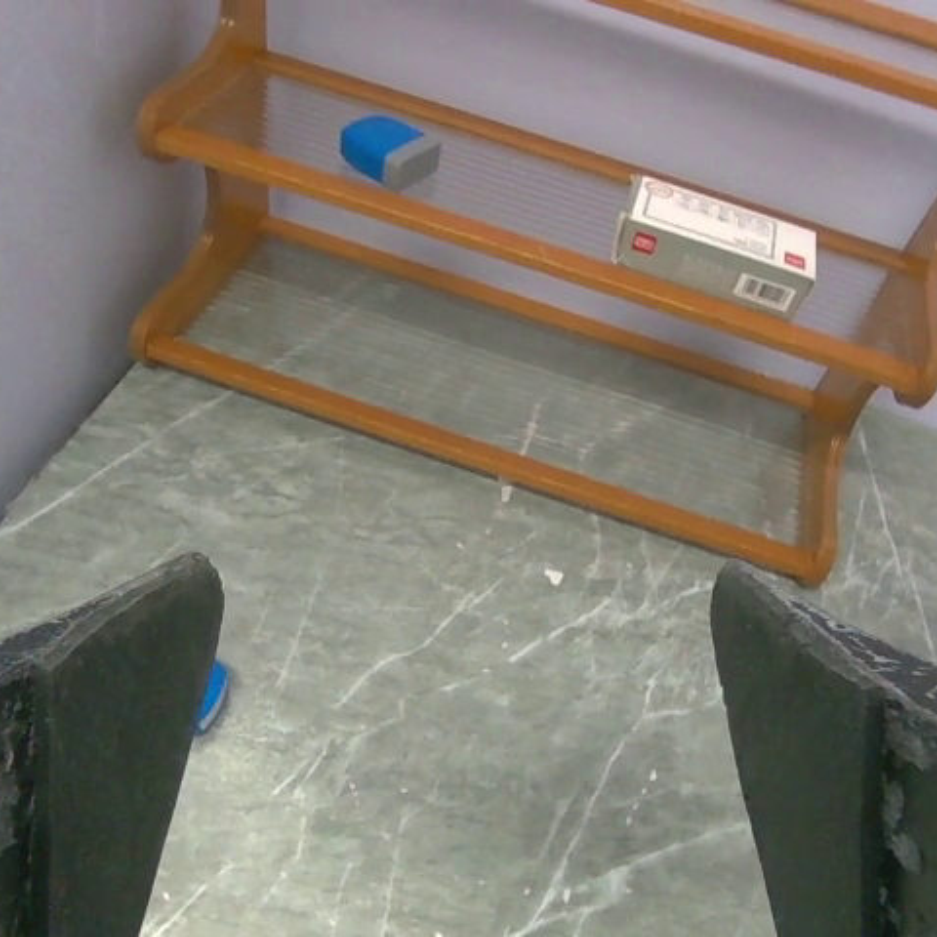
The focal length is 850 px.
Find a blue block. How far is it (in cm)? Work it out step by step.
Pixel: (389, 151)
Edges: (344, 129), (432, 173)
Apparent size = √((432 - 344)² + (173 - 129)²) = 98 px
Physical size ≈ 5.9 cm
Depth = focal length · physical size / apparent size = 850 · 5.9 / 98 = 51.2 cm
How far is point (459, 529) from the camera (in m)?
0.55
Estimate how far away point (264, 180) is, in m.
0.50
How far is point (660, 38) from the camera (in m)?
0.54
